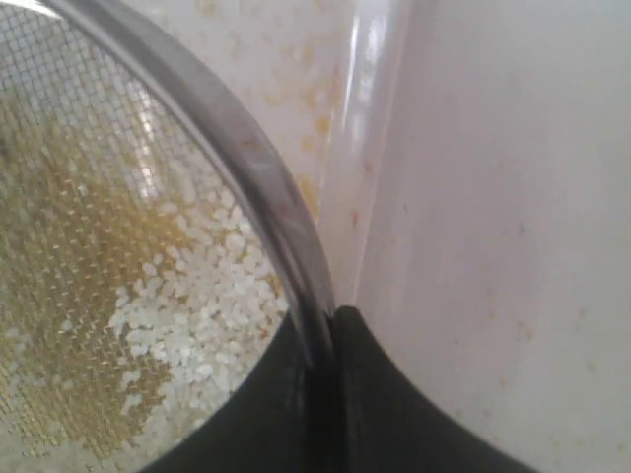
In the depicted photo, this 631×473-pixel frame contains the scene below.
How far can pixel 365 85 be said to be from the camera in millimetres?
153

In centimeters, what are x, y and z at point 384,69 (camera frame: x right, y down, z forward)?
(2.1, -4.5, 15.0)

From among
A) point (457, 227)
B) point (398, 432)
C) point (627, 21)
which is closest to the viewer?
point (398, 432)

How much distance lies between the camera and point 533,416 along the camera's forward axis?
0.171 meters

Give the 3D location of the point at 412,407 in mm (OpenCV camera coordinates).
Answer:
(15, 30, 76)

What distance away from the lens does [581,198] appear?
0.485 feet

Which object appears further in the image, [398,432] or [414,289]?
[414,289]

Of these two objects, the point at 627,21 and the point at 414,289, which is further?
the point at 414,289

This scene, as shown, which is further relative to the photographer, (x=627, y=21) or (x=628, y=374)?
(x=628, y=374)

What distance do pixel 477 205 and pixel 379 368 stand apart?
0.084 meters

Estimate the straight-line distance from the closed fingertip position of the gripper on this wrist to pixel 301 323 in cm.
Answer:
3.2

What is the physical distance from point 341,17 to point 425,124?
0.136ft

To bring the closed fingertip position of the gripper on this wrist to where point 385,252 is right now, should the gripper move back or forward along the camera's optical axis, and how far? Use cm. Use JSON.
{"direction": "forward", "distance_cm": 4.7}

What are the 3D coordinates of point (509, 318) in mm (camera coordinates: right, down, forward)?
(65, 34, 163)

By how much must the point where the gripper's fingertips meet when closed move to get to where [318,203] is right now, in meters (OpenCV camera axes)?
(0.000, -0.038, 0.046)

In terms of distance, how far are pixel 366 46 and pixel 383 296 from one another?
0.084 metres

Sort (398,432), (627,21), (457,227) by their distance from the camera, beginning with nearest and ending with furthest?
(398,432) < (627,21) < (457,227)

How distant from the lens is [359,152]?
0.521ft

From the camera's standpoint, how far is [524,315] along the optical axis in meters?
0.162

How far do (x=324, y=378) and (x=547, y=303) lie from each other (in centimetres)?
9.9

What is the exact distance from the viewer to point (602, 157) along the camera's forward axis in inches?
5.64

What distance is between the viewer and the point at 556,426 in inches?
6.68

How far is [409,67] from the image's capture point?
14.8 cm

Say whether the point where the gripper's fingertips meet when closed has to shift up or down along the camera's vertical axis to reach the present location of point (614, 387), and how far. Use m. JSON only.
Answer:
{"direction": "down", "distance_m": 0.023}

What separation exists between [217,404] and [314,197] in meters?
0.072

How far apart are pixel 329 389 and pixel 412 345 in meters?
0.088

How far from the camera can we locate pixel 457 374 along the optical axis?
0.569 ft
